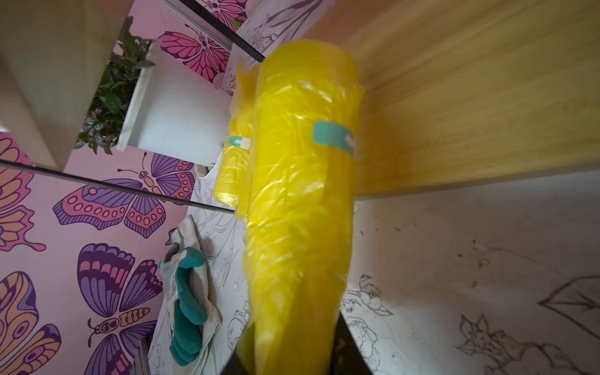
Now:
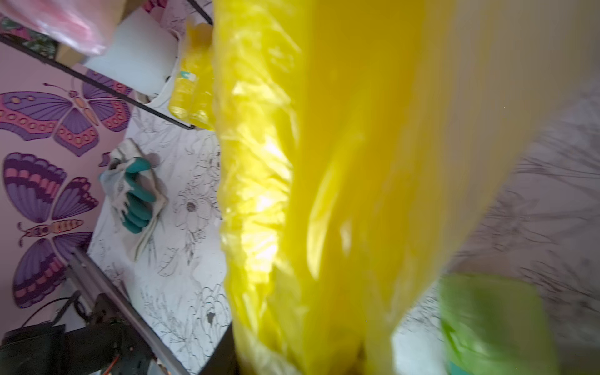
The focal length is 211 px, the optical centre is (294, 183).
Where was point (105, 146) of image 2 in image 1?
[171, 222]
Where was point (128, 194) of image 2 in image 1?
[176, 307]
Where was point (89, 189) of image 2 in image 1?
[156, 272]
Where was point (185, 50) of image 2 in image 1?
[236, 106]
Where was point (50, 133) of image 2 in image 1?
[121, 218]
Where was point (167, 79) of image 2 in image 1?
[222, 146]
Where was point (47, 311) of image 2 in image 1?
out of view
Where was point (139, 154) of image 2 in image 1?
[195, 238]
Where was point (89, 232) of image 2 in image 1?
[154, 322]
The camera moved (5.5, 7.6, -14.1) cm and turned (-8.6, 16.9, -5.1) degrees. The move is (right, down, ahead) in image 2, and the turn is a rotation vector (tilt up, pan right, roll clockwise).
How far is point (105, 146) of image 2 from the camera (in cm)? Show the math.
Same point in image 1: (171, 222)
Lens distortion: small
Without the rotation = (171, 222) rotated by (8.6, -16.9, 5.1) degrees = (67, 179)
Disparity in x = 67 - 105 = -38 px
Pixels from centre = 67 - 294 = -227 px
Depth = (focal length * move right - pixels from centre * move ahead) / disparity = (211 * 5.5 - (-227) * (-14.1)) / (-38) = (1160.5 - 3200.7) / (-38) = -2040.2 / (-38) = 53.7 cm
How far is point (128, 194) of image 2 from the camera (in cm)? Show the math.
Same point in image 1: (176, 307)
Lens distortion: small, but non-square pixels can throw off triangulation
Depth by eye ~ 38.1 cm
